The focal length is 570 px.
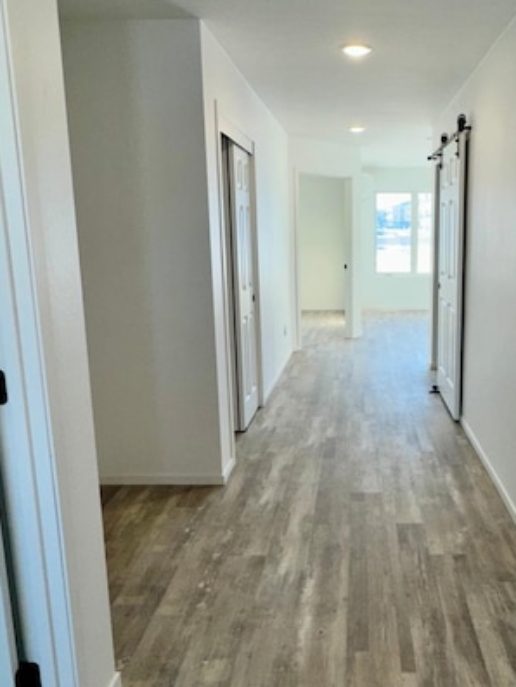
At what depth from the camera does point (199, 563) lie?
104 inches

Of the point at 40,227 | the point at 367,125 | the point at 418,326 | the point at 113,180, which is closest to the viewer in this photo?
the point at 40,227

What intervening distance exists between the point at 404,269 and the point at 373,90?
5532 millimetres

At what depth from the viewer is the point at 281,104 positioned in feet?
16.0

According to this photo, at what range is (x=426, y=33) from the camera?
112 inches

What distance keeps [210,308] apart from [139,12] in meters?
1.47

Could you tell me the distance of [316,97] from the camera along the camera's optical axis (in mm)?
4522

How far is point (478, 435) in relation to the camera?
3542mm

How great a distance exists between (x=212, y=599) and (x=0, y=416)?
1263mm

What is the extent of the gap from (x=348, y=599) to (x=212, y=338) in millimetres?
1545

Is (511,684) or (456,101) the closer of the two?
(511,684)

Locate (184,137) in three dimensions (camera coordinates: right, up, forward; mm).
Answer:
(-338, 1072, 3061)

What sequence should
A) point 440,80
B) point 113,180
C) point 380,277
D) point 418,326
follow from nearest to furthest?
point 113,180, point 440,80, point 418,326, point 380,277

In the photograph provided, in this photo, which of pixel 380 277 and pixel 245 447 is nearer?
pixel 245 447

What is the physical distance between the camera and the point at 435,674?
5.97ft

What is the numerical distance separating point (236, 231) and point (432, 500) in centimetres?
221

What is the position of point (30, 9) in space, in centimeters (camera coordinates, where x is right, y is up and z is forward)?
(-52, 81, 150)

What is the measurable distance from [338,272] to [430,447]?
6171 millimetres

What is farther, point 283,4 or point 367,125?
point 367,125

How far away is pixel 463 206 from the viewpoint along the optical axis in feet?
12.6

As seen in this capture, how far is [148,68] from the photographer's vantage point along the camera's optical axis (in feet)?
9.89

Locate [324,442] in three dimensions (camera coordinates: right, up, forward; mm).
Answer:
(504, -675, 3971)

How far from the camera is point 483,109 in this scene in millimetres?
3245
